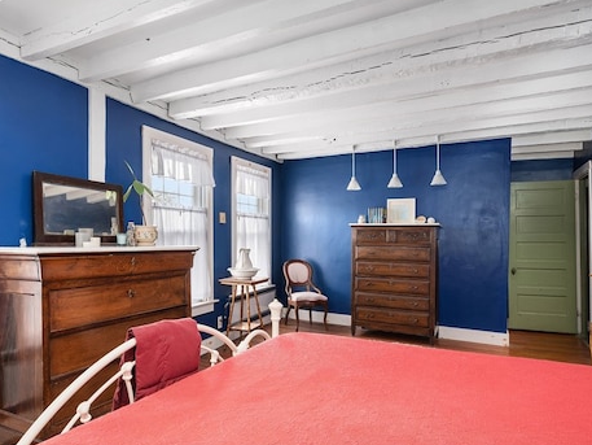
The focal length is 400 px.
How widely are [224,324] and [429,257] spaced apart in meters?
2.54

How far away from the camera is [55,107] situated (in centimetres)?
278

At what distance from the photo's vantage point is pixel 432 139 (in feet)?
17.0

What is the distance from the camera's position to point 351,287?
17.5 ft

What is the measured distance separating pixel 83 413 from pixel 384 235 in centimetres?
412

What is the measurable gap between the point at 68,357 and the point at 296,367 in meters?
1.44

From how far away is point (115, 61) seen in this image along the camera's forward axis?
2801 millimetres

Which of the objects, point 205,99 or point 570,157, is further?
point 570,157

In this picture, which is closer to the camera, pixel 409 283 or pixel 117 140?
pixel 117 140

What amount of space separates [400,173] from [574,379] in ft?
13.8

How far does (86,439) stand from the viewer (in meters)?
0.99

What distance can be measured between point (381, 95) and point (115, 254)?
2.50 meters

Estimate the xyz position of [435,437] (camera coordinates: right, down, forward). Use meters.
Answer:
(0.38, 0.59, 1.09)

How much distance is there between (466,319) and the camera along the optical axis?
516 centimetres

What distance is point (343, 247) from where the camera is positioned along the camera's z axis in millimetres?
5808

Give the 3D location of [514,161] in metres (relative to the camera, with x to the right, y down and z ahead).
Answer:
(3.15, -0.87, 6.05)

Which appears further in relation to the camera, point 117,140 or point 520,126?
point 520,126

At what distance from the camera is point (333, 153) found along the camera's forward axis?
5811mm

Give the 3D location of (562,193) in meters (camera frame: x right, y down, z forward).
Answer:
(3.61, -0.37, 5.72)

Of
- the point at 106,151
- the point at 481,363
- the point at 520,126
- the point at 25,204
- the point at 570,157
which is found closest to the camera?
the point at 481,363

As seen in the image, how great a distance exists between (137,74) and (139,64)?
52 cm

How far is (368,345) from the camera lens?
1.98 metres

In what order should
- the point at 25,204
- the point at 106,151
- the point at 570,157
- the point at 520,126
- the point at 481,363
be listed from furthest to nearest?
the point at 570,157 > the point at 520,126 > the point at 106,151 > the point at 25,204 > the point at 481,363
